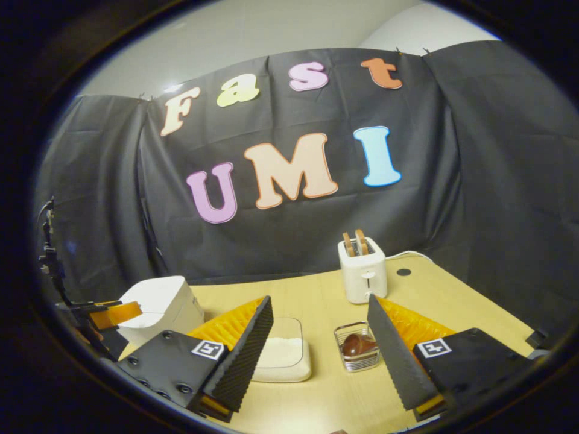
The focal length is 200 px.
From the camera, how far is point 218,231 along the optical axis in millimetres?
838

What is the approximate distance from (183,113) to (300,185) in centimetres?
72.9

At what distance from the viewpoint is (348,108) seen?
0.72 metres

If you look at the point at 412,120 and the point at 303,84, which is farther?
the point at 303,84

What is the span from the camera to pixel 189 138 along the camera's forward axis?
2.406 ft

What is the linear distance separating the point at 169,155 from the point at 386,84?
112.8cm

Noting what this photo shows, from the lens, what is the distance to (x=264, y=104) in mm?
747

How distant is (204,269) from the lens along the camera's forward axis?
857 mm

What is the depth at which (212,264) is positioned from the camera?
85.8cm

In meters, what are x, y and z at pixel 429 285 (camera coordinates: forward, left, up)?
(0.443, -0.427, -0.245)

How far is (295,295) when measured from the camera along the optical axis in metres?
0.61

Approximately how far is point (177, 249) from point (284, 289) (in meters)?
0.57

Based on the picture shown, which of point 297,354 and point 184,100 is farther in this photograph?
point 184,100

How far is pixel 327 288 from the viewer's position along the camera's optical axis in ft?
1.99

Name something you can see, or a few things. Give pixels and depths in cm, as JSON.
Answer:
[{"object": "chopstick holder", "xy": [356, 355], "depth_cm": 23.8}, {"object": "rice dish", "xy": [283, 359], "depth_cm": 31.2}]

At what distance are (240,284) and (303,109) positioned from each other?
908 millimetres

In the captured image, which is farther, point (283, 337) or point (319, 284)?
point (319, 284)

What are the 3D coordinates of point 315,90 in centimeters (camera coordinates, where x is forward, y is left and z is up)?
(72.4, -9.3, 68.9)
